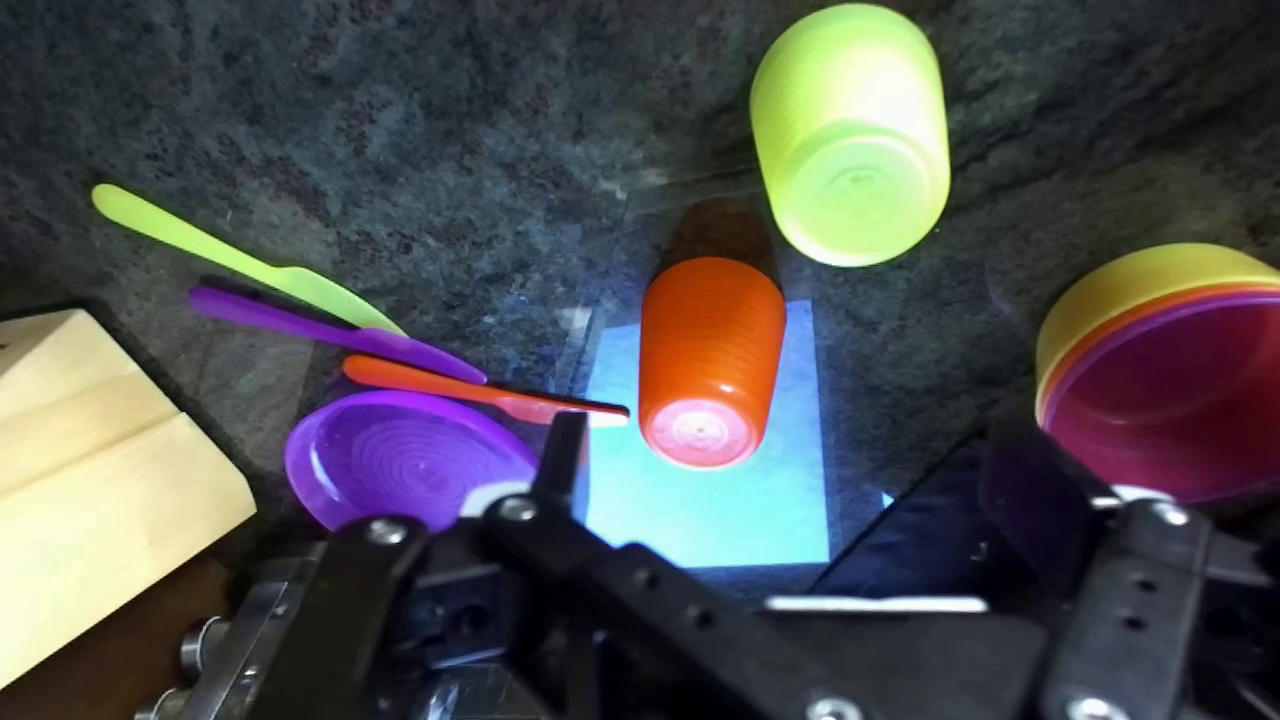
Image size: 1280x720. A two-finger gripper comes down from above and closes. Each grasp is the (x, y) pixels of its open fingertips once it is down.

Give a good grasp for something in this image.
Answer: [[620, 363], [794, 383]]

